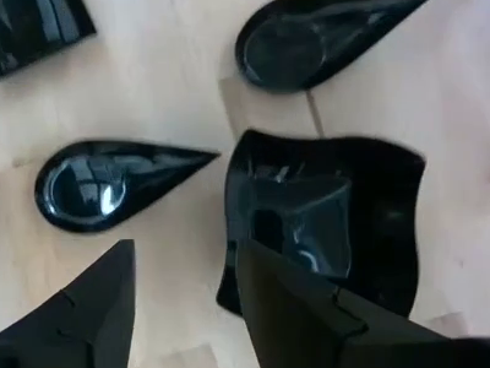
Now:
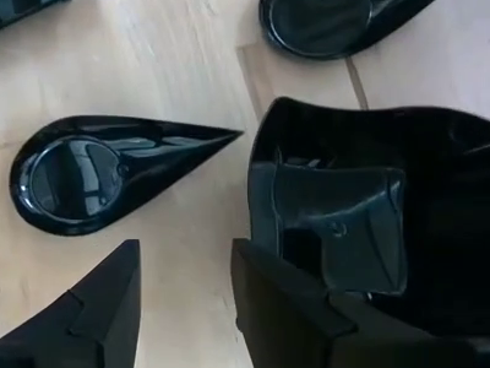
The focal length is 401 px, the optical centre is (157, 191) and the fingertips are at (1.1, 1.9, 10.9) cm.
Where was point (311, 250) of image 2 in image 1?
[275, 243]
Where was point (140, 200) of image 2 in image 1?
[141, 205]
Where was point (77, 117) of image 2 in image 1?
[88, 140]
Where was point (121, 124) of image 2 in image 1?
[124, 147]
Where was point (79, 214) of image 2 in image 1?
[91, 216]
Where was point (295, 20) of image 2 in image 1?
[264, 60]
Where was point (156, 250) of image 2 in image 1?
[154, 245]
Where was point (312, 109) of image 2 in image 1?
[275, 139]
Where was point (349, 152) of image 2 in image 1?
[305, 168]
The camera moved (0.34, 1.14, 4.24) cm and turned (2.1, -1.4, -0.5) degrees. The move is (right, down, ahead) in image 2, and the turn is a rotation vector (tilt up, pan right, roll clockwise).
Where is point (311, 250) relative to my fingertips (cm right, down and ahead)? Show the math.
Match in image 1: (275, 243)
Lens distortion: small
Without the rotation = (275, 243) rotated by (-2.1, 1.4, 0.5) degrees = (286, 260)
Disparity in x = 286 - 311 = -25 px
Pixels from centre = 286 - 157 = 129 px
Depth = (focal length × move right - pixels from centre × move ahead) / disparity = (401 × 0.34 - 129 × 4.24) / (-25) = (136.34 - 546.96) / (-25) = -410.62 / (-25) = 16.4 cm
Right of the camera = (x - centre x) × depth / focal length = (311 - 157) × 16.4 / 401 = 6.3 cm
Down from the camera = (y - centre y) × depth / focal length = (250 - 191) × 16.4 / 401 = 2.4 cm
Offset = (right, down, depth) - fingertips = (6.3, 2.4, 16.4) - (1.1, 1.9, 10.9) = (5.2, 0.5, 5.5) cm
Would closing now pinch that exact spot? no
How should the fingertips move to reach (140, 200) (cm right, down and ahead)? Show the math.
Match in image 1: (141, 205)
Lens distortion: small
Without the rotation = (141, 205) rotated by (-2.1, 1.4, 0.5) degrees = (151, 220)
Disparity in y = 220 - 200 = 20 px
Pixels from centre = 220 - 191 = 29 px
Depth = (focal length × move down - pixels from centre × move ahead) / disparity = (401 × 1.14 - 29 × 4.24) / 20 = (457.14 - 122.96) / 20 = 334.18 / 20 = 16.7 cm
Right of the camera = (x - centre x) × depth / focal length = (140 - 157) × 16.7 / 401 = -0.7 cm
Down from the camera = (y - centre y) × depth / focal length = (200 - 191) × 16.7 / 401 = 0.4 cm
Offset = (right, down, depth) - fingertips = (-0.7, 0.4, 16.7) - (1.1, 1.9, 10.9) = (-1.8, -1.5, 5.8) cm
Would closing now pinch that exact spot? no
